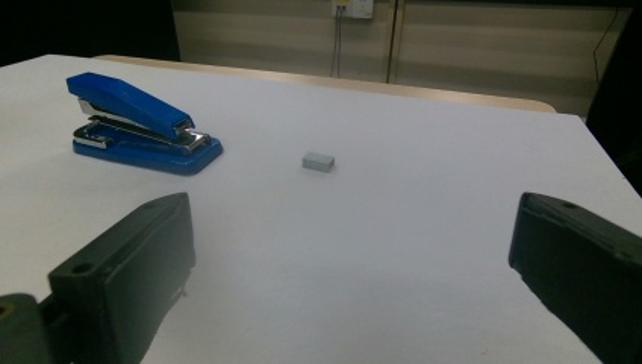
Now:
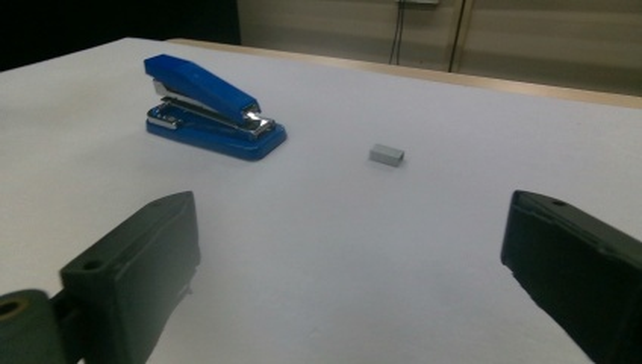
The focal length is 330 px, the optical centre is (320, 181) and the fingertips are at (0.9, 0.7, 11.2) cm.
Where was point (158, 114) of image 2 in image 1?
[86, 134]
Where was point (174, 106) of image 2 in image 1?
[104, 125]
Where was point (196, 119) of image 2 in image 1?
[127, 137]
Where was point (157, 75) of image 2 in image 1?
[82, 93]
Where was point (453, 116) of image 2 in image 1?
[381, 123]
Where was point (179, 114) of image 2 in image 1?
[109, 133]
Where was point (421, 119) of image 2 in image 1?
[352, 127]
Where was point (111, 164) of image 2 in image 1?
[34, 188]
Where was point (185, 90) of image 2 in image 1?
[114, 108]
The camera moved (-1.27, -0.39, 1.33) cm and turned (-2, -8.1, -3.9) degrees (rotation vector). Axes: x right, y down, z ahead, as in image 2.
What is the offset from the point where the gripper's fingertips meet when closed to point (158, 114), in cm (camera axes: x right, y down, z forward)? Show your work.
Same point in image 1: (86, 134)
Lens distortion: small
With the camera's turn undone = (86, 134) rotated by (2, 8.1, 3.9) degrees = (153, 113)
Parallax in x = 153 - 158 = -5 px, too small to triangulate
Depth ≈ 29.7 cm
Right of the camera = (x - centre x) * depth / focal length = (158 - 320) * 29.7 / 330 = -14.6 cm
Down from the camera = (y - centre y) * depth / focal length = (114 - 181) * 29.7 / 330 = -6.0 cm
From the fingertips = (right, down, depth) - fingertips = (-14.6, -6.0, 29.7) - (0.9, 0.7, 11.2) = (-15.5, -6.7, 18.5) cm
Would closing now pinch that exact spot? no
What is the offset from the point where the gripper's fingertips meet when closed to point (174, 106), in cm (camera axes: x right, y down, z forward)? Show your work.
Same point in image 1: (104, 125)
Lens distortion: small
With the camera's turn undone = (104, 125) rotated by (2, 8.1, 3.9) degrees = (168, 106)
Parallax in x = 168 - 174 = -6 px, too small to triangulate
Depth ≈ 29.5 cm
Right of the camera = (x - centre x) * depth / focal length = (174 - 320) * 29.5 / 330 = -13.1 cm
Down from the camera = (y - centre y) * depth / focal length = (106 - 181) * 29.5 / 330 = -6.7 cm
From the fingertips = (right, down, depth) - fingertips = (-13.1, -6.7, 29.5) - (0.9, 0.7, 11.2) = (-14.0, -7.4, 18.3) cm
Would closing now pinch that exact spot? no
